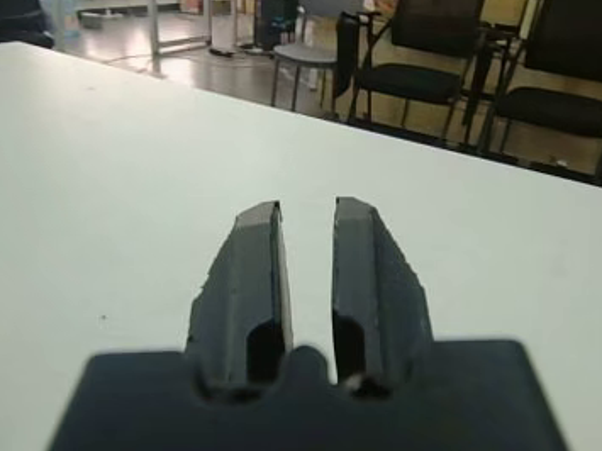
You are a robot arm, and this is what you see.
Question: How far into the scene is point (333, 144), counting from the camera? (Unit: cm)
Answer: 58.9 cm from the camera.

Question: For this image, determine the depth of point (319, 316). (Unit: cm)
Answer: I'd say 31.4 cm.

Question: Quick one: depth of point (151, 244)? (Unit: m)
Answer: The camera is 0.374 m from point (151, 244).

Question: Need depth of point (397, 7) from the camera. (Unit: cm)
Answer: I'd say 279.0 cm.

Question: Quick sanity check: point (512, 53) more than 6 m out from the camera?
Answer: no

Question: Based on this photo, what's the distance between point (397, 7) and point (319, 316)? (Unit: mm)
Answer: About 2828 mm, straight-line.

